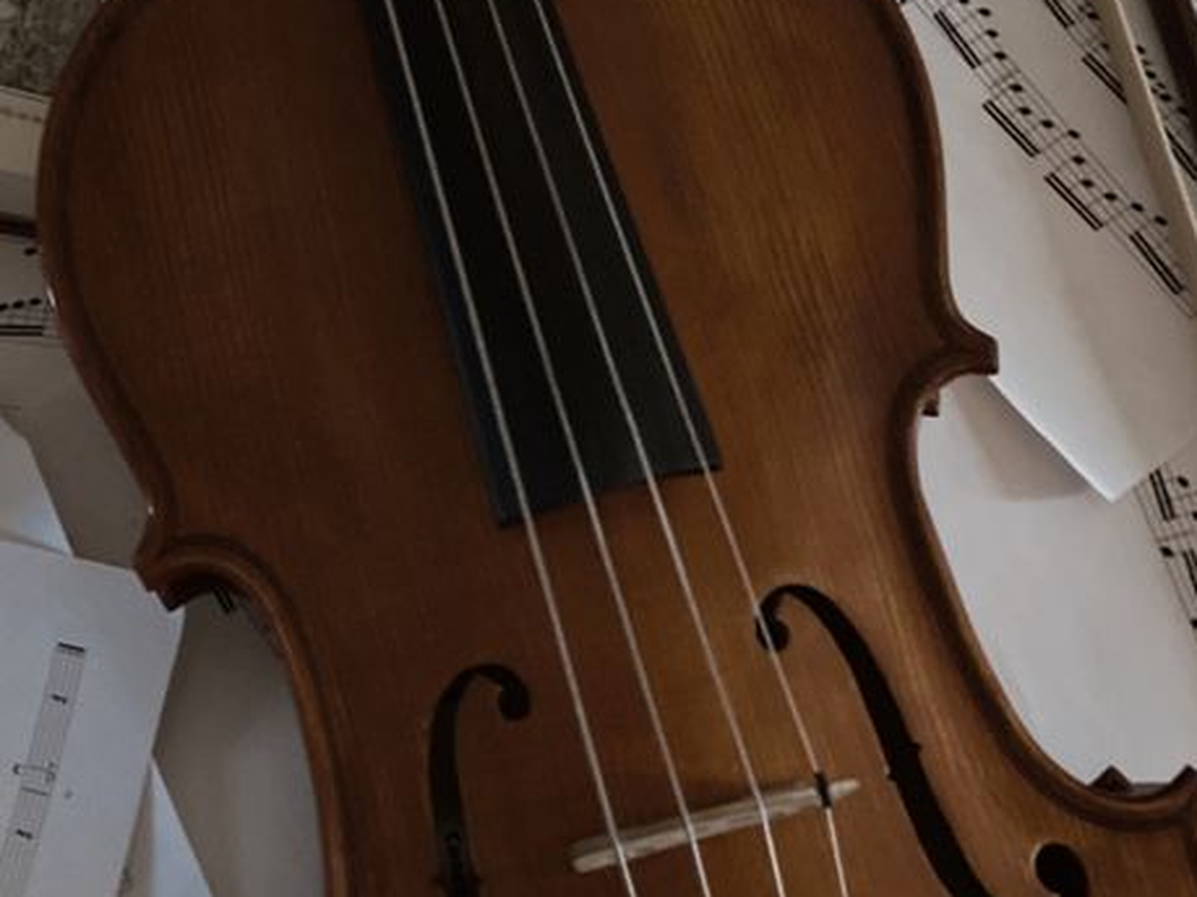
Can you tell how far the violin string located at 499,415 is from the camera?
About 58cm.
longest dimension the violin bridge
About 5cm.
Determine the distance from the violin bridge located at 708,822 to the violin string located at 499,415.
About 9cm.
